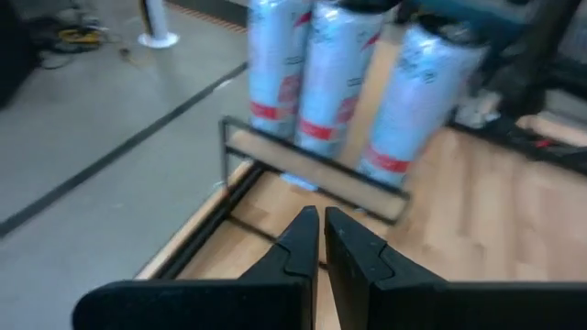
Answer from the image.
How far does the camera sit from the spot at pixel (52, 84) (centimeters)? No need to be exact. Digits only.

194

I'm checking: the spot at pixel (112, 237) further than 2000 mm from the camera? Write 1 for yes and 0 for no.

0

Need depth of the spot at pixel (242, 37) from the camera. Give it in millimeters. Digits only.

2703

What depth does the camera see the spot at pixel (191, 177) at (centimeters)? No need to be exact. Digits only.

153

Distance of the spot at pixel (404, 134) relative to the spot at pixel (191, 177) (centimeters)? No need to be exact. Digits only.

143

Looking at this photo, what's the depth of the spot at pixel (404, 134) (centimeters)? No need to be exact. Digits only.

25

